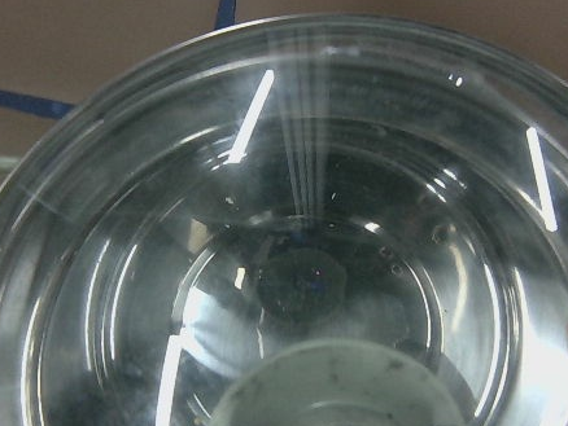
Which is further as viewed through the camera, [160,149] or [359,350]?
[160,149]

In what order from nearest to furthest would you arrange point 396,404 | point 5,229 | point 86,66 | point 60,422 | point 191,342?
point 396,404, point 5,229, point 60,422, point 191,342, point 86,66

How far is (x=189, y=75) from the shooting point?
0.649 feet

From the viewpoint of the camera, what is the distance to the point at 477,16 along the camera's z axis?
1.069ft

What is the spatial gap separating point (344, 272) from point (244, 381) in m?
0.100

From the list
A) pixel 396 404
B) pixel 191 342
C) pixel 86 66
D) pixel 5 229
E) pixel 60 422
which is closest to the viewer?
pixel 396 404

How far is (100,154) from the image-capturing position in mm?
199

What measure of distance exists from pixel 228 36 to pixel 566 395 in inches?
6.79

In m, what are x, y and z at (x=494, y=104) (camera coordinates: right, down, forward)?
(0.070, -0.036, 0.198)

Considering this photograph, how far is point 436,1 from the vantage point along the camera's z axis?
32.5 centimetres

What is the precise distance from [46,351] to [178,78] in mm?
105

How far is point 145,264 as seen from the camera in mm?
228

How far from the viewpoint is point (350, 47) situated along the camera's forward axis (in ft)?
0.655

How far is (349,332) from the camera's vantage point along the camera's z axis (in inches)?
10.25

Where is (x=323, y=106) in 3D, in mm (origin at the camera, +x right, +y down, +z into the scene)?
(14, -37, 208)

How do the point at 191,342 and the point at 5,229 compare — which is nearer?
the point at 5,229

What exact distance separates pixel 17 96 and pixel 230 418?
246 mm

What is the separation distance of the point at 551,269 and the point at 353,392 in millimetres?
99

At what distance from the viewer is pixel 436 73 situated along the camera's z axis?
20.0 cm

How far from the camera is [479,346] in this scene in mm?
240

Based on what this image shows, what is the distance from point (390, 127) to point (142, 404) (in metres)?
0.140

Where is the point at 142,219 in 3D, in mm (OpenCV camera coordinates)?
(-52, 2, 220)
